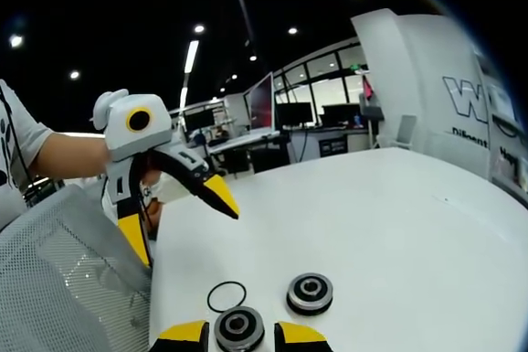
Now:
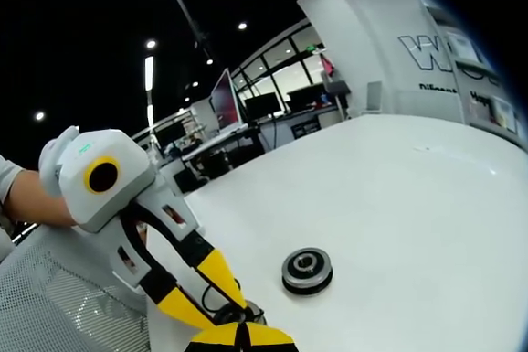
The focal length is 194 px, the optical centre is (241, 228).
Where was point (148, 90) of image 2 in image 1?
[187, 72]
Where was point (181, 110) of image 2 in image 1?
[214, 98]
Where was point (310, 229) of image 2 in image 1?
[320, 254]
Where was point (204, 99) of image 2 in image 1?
[239, 93]
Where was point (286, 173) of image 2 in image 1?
[307, 190]
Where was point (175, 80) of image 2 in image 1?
[217, 70]
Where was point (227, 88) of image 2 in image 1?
[267, 90]
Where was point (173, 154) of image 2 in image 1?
[197, 140]
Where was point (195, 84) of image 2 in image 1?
[234, 77]
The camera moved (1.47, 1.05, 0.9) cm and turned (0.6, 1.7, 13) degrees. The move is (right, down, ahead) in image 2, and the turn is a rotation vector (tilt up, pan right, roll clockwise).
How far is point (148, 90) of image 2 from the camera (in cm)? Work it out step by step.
In image 1: (187, 72)
Lens distortion: too large to triangulate
Depth ≈ 245.2 cm
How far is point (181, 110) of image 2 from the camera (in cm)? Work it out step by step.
In image 1: (214, 98)
Lens distortion: too large to triangulate
Depth ≈ 409.6 cm
